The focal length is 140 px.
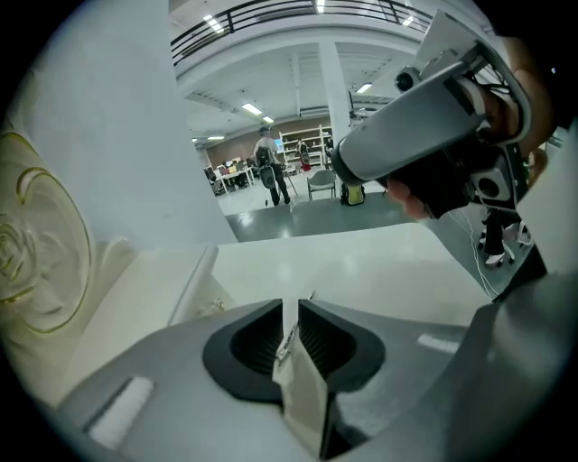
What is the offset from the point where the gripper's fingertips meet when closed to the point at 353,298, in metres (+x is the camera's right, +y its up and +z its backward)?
(0.061, -0.018, -0.022)

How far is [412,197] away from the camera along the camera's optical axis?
76mm

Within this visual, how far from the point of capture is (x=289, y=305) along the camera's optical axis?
14.1cm

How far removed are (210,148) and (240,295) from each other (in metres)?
5.20

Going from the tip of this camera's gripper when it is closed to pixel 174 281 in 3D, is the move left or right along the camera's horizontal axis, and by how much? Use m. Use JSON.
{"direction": "left", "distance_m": 0.087}

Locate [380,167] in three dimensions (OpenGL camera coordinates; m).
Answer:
(0.040, 0.029, -0.050)

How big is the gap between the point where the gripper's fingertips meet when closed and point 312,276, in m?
0.06

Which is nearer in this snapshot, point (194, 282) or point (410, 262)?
point (194, 282)

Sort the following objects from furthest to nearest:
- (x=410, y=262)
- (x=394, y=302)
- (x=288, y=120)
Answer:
1. (x=288, y=120)
2. (x=410, y=262)
3. (x=394, y=302)

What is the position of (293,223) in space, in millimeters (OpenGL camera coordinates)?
(56, 139, -2017)

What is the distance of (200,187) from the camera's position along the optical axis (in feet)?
1.01

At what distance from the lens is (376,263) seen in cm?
16.3

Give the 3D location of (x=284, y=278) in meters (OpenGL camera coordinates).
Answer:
(-0.008, -0.060, -0.174)

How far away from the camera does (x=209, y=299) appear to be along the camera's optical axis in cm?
9.8

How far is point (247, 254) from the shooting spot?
0.23m

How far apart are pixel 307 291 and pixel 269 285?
50 millimetres

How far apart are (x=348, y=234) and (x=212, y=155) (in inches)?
200.64

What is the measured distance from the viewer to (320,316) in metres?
0.08

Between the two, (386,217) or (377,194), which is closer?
(386,217)

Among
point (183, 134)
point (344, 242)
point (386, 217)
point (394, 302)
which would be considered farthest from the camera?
point (386, 217)

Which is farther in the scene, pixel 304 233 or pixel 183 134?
pixel 304 233

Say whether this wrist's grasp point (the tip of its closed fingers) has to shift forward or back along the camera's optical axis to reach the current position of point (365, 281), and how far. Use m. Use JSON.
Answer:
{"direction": "forward", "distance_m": 0.034}

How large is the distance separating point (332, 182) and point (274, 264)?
2319mm

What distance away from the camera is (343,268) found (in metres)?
0.17

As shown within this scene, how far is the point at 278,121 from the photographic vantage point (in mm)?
3518

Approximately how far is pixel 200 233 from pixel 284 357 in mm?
309

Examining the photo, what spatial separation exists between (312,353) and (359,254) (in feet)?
0.47
